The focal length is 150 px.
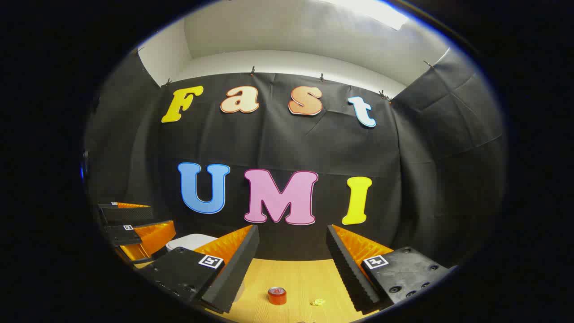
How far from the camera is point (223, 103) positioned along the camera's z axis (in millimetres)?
726

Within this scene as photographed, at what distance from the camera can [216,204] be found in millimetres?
648

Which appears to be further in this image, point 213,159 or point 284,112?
point 284,112

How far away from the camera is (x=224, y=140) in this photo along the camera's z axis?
694 millimetres

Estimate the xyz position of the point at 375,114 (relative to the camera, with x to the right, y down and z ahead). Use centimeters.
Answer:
(62.3, -42.7, 83.7)

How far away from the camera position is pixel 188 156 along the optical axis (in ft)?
2.14

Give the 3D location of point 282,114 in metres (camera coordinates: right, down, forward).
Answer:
(-0.040, -0.329, 0.758)

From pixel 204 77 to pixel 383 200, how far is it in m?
1.57

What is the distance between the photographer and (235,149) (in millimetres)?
692

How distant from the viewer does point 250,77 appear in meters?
0.79

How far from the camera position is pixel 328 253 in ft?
2.19

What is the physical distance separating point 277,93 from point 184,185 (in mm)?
838

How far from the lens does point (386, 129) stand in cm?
80.8

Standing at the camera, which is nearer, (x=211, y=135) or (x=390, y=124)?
(x=211, y=135)

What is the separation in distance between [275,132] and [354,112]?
0.55 m

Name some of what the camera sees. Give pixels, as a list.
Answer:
- can (277, 295)
- yellow wooden desktop (296, 276)
- small crumpled paper (318, 302)

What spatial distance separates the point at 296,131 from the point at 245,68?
100.8cm
